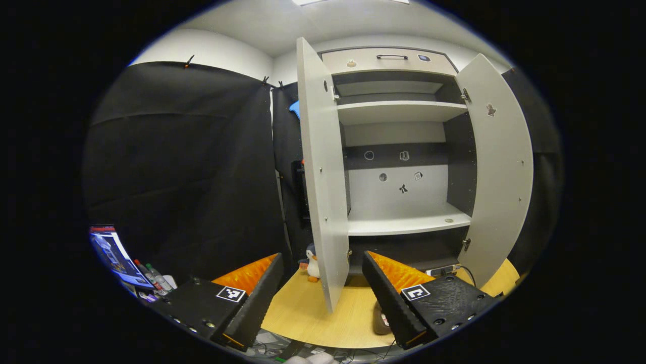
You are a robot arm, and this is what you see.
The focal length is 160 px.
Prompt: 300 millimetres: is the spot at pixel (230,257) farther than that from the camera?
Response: Yes.

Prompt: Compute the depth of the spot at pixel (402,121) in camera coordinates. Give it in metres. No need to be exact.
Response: 0.59 metres.

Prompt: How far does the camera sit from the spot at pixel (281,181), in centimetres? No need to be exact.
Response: 108 centimetres.

